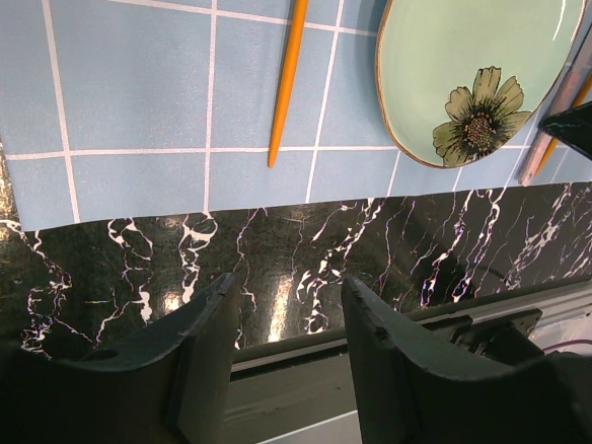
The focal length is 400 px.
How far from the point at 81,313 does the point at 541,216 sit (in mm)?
521

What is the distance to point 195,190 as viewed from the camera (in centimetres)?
27.4

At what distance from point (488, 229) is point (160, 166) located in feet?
1.234

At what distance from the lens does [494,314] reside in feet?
1.870

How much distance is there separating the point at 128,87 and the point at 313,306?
25.8cm

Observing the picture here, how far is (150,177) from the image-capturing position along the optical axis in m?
0.256

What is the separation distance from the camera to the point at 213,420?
4.09 inches

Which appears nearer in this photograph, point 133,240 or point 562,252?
point 133,240

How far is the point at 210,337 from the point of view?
0.323ft

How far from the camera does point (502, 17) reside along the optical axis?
0.306m

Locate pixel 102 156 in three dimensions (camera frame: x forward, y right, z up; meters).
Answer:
(0.237, -0.116, 0.039)

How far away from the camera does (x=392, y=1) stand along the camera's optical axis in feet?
0.797

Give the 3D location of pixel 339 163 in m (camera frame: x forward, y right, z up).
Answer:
(0.317, 0.034, 0.046)

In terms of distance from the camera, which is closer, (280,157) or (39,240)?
(39,240)

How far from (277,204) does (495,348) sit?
454 mm

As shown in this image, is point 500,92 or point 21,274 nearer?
point 21,274

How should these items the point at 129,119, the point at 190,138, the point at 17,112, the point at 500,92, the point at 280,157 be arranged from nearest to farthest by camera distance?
the point at 17,112
the point at 129,119
the point at 190,138
the point at 280,157
the point at 500,92

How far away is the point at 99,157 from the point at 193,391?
19.5cm

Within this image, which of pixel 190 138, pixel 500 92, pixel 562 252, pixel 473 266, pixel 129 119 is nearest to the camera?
pixel 129 119

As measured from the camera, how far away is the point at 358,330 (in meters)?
0.118

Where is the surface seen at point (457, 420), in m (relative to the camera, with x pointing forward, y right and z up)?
(0.052, 0.022, -0.027)

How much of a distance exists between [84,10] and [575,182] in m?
0.546

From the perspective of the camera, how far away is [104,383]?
46mm
